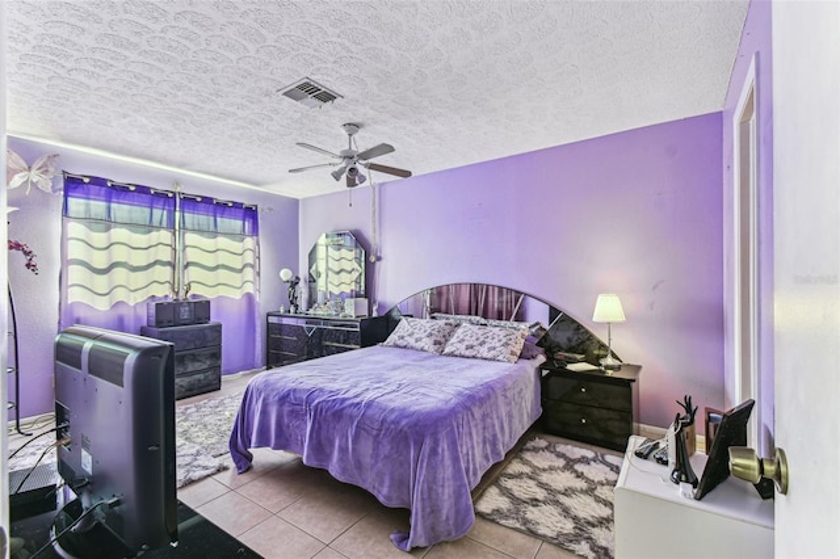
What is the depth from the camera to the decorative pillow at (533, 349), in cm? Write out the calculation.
Opposite edges: (520, 352), (544, 352)
Physical size across the line of sight ~ 21.3 cm
Apparent size = 544 - 520 = 24 px
Focal length ~ 380 px
Depth = focal length * physical size / apparent size = 380 * 21.3 / 24 = 337.2 cm
